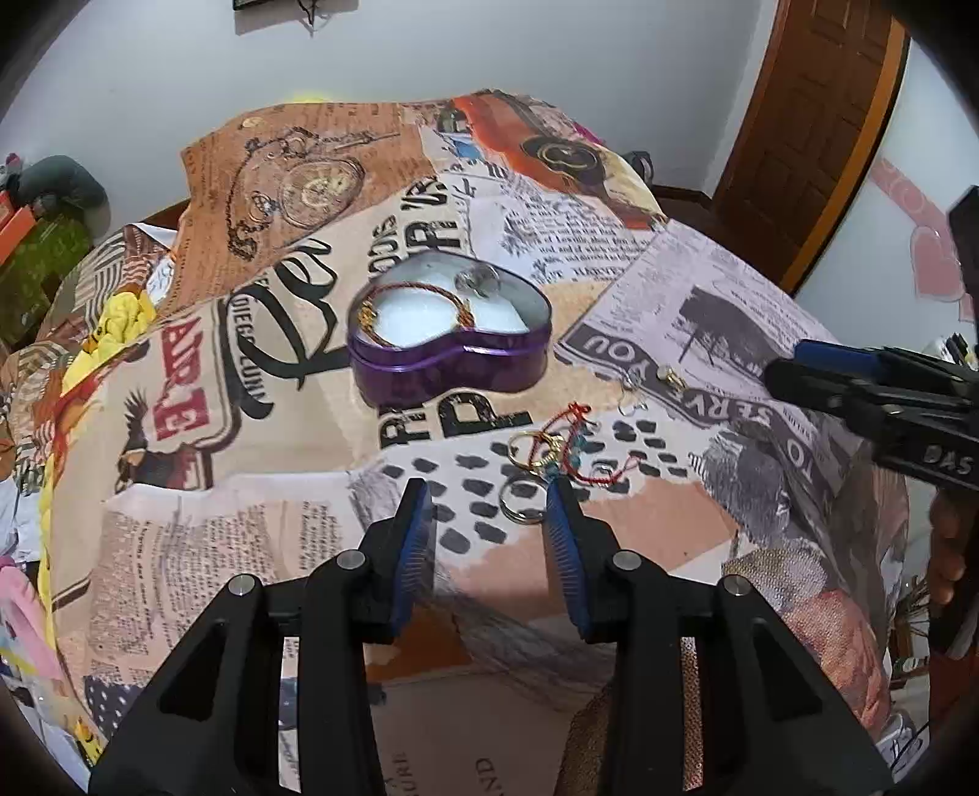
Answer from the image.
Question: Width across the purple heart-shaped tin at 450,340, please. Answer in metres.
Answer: Roughly 0.098 m.

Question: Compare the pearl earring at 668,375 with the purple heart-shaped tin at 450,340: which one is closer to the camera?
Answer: Pretty sure it's the purple heart-shaped tin.

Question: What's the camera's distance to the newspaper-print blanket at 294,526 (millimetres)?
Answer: That's 132 mm.

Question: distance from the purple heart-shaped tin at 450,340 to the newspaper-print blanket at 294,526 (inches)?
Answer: 4.1 in

